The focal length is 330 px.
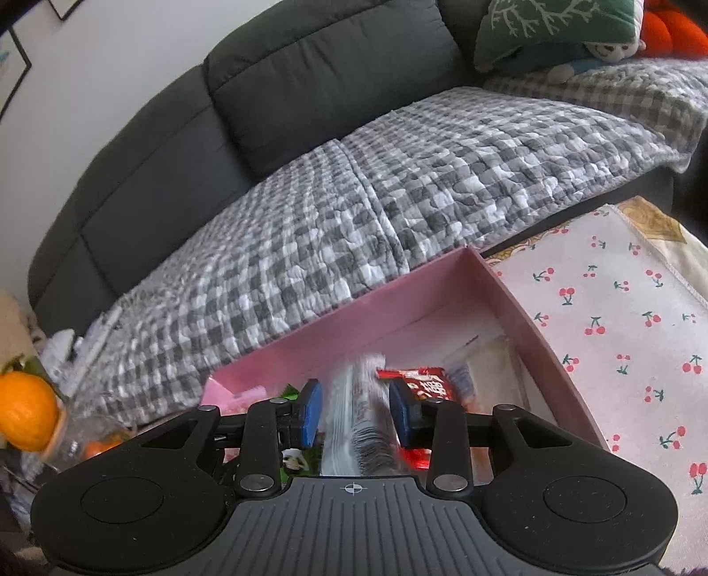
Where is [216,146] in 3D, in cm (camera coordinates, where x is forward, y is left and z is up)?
(67.7, 33.1, 38.1)

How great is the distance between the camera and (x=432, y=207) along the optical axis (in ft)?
0.88

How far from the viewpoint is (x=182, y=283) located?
1.553ft

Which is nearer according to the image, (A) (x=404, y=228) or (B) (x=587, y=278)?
(B) (x=587, y=278)

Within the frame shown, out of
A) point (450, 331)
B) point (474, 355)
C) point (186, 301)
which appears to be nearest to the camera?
point (474, 355)

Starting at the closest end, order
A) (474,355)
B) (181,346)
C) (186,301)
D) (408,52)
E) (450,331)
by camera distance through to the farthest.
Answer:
1. (474,355)
2. (450,331)
3. (181,346)
4. (186,301)
5. (408,52)

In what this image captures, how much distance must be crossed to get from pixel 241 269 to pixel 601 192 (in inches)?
14.24

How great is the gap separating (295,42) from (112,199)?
2.135ft

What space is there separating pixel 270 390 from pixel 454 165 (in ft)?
0.87

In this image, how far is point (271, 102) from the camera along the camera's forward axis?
0.60m

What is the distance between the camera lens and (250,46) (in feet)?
1.90

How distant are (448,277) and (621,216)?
0.16 metres

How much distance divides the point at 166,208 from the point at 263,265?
1.926 feet

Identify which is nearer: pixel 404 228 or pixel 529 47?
pixel 404 228

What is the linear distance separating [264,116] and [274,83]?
3.20 inches

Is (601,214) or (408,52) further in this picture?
(408,52)

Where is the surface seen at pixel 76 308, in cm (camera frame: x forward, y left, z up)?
(82.1, 93.7, -0.7)

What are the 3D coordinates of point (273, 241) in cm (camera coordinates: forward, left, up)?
(34.6, 8.8, 6.9)

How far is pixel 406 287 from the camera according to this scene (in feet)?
0.79

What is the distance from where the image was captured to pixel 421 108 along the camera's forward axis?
52.6cm

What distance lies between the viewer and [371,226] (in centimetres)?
27.9

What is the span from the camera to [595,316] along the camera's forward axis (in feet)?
0.58

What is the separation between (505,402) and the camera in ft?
0.52
